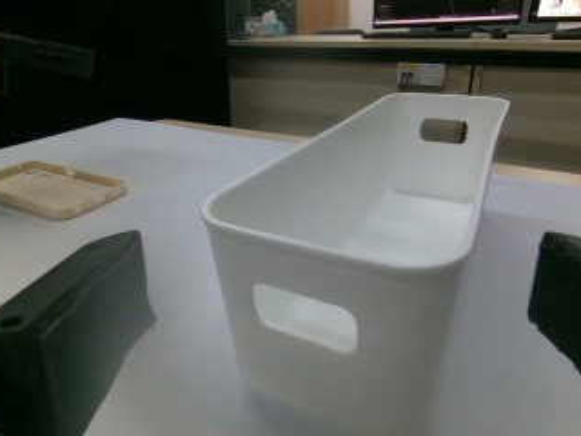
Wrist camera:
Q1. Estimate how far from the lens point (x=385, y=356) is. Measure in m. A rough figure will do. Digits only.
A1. 0.13

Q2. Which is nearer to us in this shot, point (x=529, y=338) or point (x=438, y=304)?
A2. point (x=438, y=304)

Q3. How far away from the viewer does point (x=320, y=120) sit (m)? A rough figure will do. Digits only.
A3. 1.71

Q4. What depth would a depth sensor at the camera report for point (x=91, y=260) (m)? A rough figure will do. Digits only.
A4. 0.07

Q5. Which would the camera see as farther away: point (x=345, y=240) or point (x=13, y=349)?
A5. point (x=345, y=240)

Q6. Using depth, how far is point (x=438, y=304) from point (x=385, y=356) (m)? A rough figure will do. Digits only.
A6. 0.03

